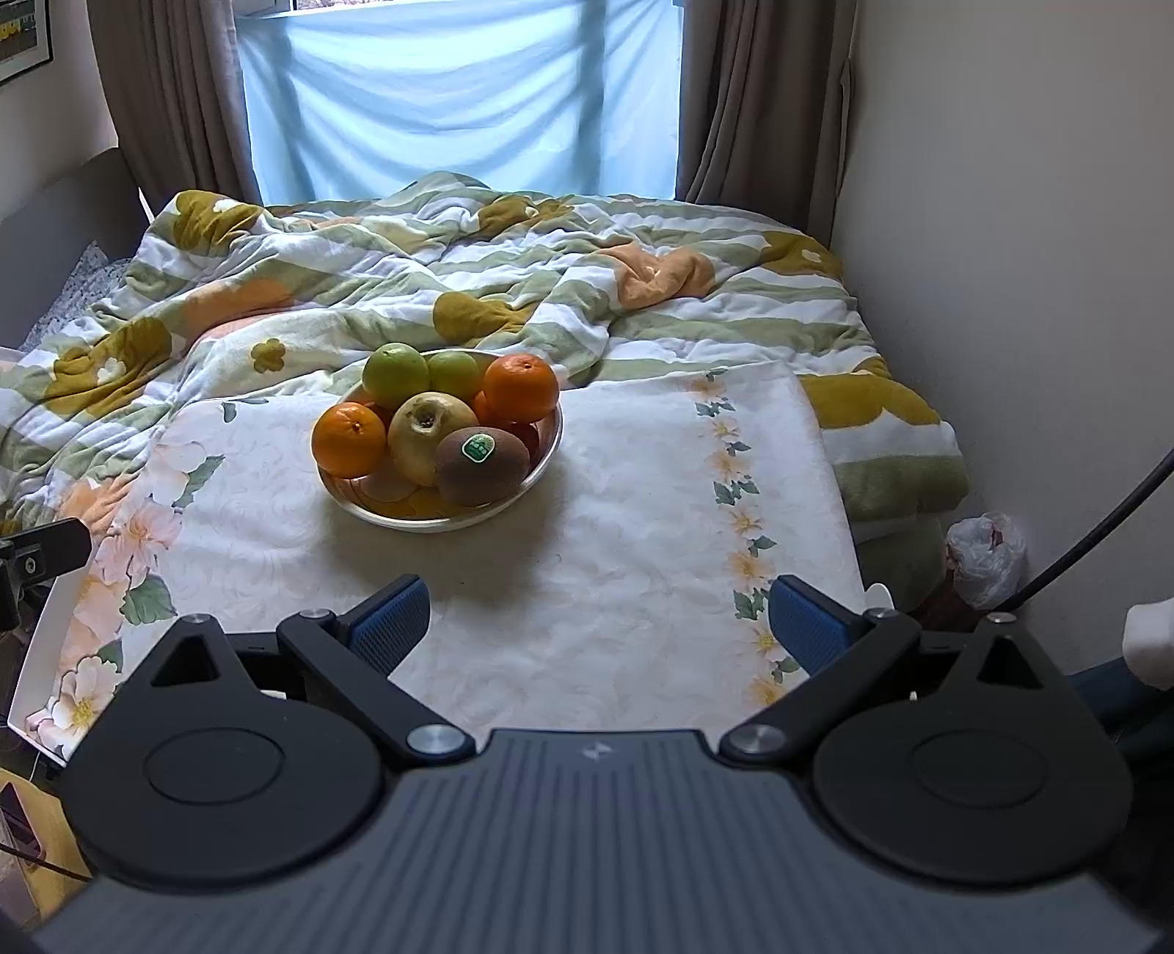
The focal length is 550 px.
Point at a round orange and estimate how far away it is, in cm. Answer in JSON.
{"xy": [519, 385], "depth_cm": 39.5}
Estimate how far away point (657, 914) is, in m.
0.033
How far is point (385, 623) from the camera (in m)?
0.105
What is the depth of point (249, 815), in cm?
3.7
